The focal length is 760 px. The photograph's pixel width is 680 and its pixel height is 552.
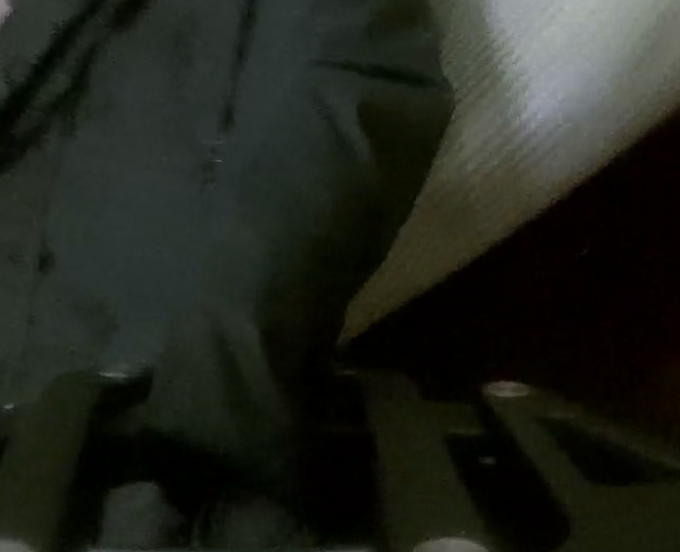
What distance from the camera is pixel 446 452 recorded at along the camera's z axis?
0.08 meters

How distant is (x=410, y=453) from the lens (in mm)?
80

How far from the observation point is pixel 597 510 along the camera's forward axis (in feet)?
0.22

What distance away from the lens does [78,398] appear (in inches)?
3.46

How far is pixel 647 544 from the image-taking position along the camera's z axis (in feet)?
0.20
